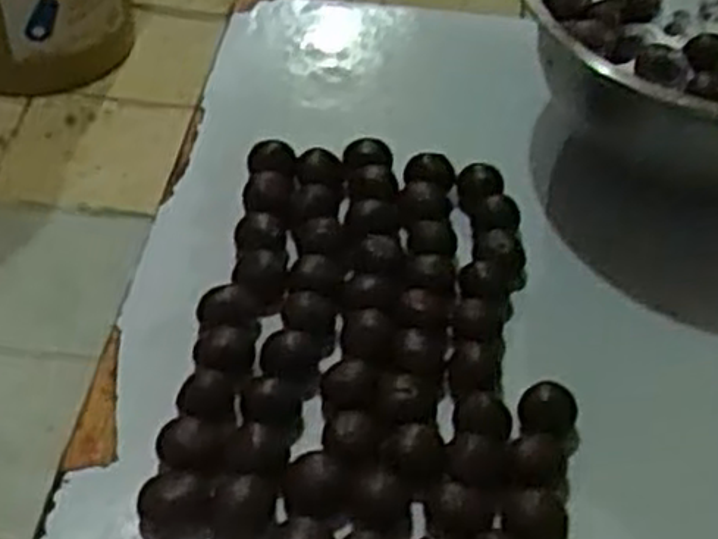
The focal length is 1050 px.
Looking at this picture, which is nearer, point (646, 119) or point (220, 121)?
point (646, 119)

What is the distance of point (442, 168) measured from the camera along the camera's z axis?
760 millimetres

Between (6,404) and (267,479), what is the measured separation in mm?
1059

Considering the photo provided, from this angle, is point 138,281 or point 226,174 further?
point 226,174

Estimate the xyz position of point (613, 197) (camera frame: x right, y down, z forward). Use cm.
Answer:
(19.2, -5.4, 78.3)

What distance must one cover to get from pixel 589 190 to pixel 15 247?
117.3 cm

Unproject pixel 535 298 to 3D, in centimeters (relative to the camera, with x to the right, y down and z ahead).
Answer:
(12.1, 2.0, 72.0)

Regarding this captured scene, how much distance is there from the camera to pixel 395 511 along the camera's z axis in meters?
0.575

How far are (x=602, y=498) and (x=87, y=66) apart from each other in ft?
5.065

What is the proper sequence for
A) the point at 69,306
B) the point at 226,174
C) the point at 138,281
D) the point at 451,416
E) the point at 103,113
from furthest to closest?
the point at 103,113 > the point at 69,306 > the point at 226,174 > the point at 138,281 > the point at 451,416

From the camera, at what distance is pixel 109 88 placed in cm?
196.9

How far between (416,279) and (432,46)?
26.9 cm

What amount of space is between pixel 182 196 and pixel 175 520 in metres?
0.264

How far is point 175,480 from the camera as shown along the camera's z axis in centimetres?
57.8

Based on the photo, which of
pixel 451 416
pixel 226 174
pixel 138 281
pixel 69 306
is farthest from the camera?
pixel 69 306

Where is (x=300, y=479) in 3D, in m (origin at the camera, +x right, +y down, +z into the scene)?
(-0.032, 0.115, 0.584)

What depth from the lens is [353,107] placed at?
2.754ft

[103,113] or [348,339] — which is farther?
[103,113]

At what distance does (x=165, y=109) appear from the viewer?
200.6 cm

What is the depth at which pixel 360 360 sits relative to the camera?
25.47 inches

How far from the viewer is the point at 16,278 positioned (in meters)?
1.670

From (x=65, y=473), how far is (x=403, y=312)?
218 millimetres

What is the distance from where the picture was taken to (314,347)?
65.5 cm
